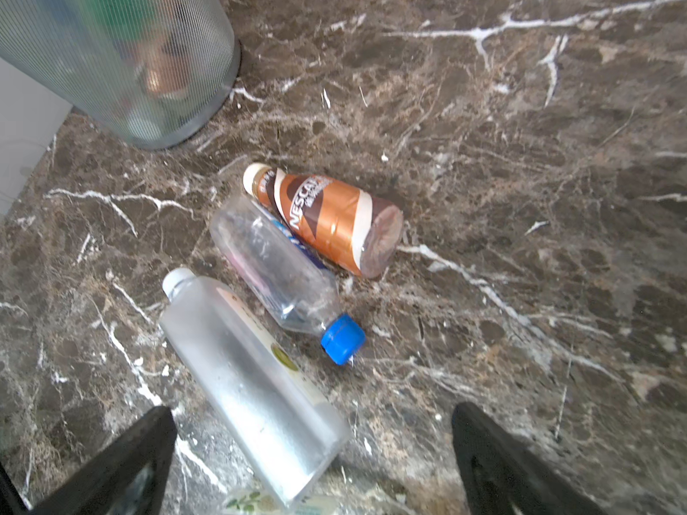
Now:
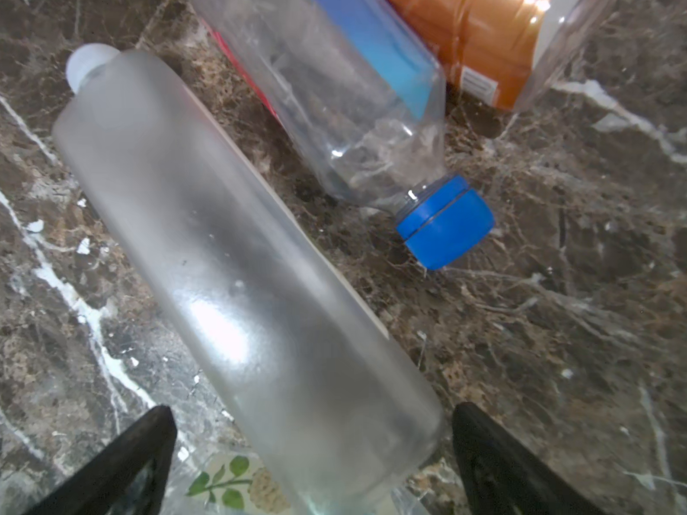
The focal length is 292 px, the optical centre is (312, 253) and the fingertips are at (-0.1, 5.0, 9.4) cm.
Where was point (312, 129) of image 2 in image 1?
[273, 300]
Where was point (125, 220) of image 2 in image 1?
[190, 356]
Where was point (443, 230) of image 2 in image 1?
[337, 344]
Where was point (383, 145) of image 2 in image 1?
[304, 306]
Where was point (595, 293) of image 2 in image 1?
[445, 364]
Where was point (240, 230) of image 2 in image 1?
[243, 356]
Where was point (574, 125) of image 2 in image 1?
[418, 269]
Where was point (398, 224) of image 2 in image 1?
[320, 341]
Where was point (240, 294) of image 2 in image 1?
[242, 391]
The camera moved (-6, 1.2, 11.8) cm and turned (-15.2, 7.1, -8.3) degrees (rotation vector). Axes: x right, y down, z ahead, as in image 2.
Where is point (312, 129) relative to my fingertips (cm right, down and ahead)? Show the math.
Same point in image 1: (273, 300)
Lens distortion: small, but non-square pixels can throw off triangulation
Depth ~ 10.3 cm
Right of the camera ~ 0.0 cm
Down from the camera ~ -4.1 cm
From the fingertips = (right, down, depth) - fingertips = (0.0, -4.1, 10.3) - (-0.1, 5.0, 9.4) = (0.1, -9.1, 0.9) cm
Would closing now pinch that exact spot? no
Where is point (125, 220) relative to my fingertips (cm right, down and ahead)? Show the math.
Same point in image 1: (190, 356)
Lens distortion: small, but non-square pixels can throw off triangulation
Depth ~ 10.6 cm
Right of the camera = (x - centre x) * depth / focal length = (125 - 312) * 10.6 / 292 = -6.8 cm
Down from the camera = (y - centre y) * depth / focal length = (220 - 253) * 10.6 / 292 = -1.2 cm
From the fingertips = (right, down, depth) - fingertips = (-6.8, -1.2, 10.6) - (-0.1, 5.0, 9.4) = (-6.7, -6.2, 1.2) cm
Would closing now pinch that exact spot? no
